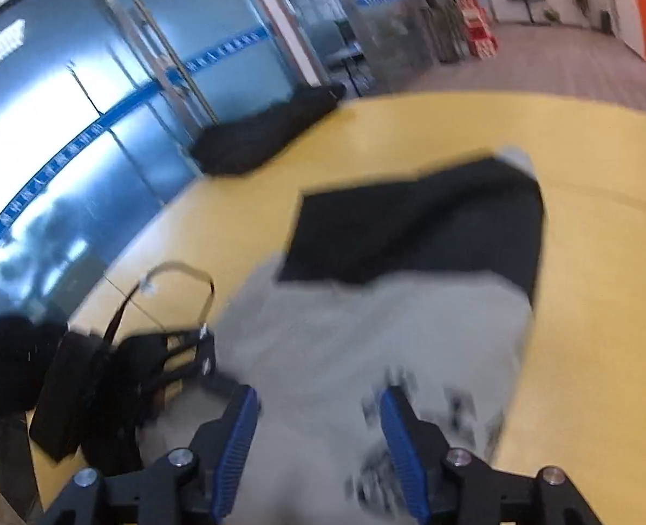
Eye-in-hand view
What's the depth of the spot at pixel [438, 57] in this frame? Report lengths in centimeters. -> 316.8 cm
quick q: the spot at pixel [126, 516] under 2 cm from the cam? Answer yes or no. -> No
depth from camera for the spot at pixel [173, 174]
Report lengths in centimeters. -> 170.3 cm
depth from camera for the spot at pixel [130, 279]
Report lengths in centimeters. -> 51.7 cm
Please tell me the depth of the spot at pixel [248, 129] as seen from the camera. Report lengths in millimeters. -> 640 mm
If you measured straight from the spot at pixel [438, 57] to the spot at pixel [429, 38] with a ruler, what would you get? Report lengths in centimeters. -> 47.7 cm
